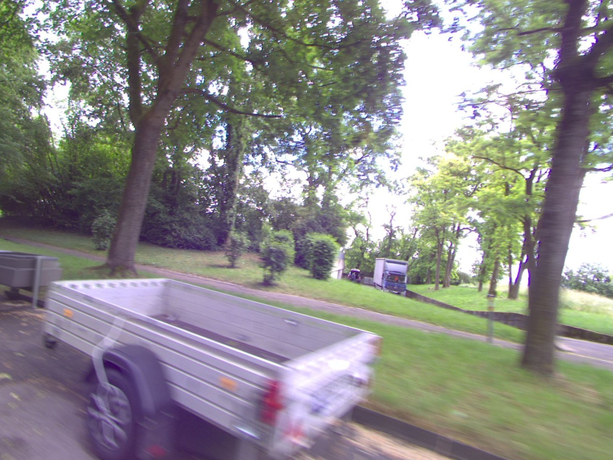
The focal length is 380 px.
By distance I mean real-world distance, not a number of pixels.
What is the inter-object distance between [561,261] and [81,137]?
2268cm

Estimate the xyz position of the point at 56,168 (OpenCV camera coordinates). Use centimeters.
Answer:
(-1512, -360, 2236)

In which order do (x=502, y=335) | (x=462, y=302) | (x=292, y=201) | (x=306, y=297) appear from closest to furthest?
(x=502, y=335) → (x=306, y=297) → (x=292, y=201) → (x=462, y=302)

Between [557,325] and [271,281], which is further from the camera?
[271,281]

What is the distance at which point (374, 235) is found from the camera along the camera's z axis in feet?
204

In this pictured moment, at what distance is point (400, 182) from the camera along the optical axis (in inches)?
2316

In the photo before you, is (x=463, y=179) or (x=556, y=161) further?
(x=463, y=179)

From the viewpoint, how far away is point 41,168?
18.4m

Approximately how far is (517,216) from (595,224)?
7.62m

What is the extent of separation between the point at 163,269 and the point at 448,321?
32.8 ft

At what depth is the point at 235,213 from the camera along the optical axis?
20.3 metres

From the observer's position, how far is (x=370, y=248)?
195ft

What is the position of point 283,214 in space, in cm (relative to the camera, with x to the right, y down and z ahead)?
(-143, -90, 2332)

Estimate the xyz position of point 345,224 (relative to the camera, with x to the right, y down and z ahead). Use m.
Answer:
(2.65, -0.35, 25.88)

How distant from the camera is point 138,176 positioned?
8374 millimetres

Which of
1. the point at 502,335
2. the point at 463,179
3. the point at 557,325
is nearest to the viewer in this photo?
the point at 557,325

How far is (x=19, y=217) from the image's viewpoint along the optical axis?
943 inches

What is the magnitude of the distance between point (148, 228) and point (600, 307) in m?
26.8

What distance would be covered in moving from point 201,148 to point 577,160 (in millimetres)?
12479

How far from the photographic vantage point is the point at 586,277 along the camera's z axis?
51.6 meters

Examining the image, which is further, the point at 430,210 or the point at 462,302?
the point at 430,210

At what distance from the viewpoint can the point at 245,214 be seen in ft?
71.8

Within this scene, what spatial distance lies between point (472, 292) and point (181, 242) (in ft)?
86.6
